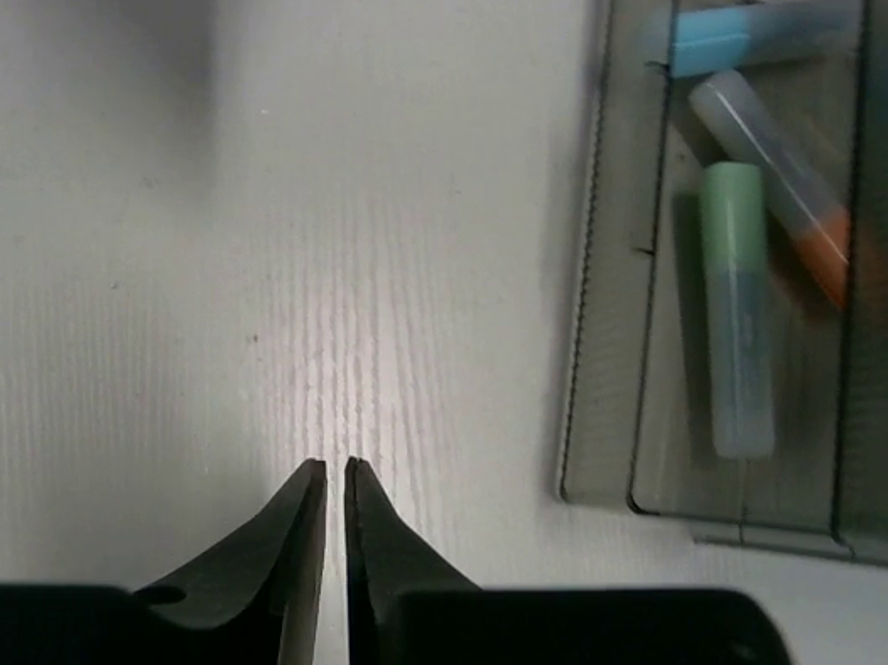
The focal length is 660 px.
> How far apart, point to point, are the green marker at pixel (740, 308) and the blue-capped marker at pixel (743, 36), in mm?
It's about 115 mm.
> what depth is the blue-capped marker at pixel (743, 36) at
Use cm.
Close to 27 cm.
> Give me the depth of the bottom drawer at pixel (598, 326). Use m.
Roughly 0.25 m.
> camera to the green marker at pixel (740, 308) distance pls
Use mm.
Close to 256 mm.
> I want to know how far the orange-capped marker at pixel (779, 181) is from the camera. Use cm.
It's about 26 cm away.
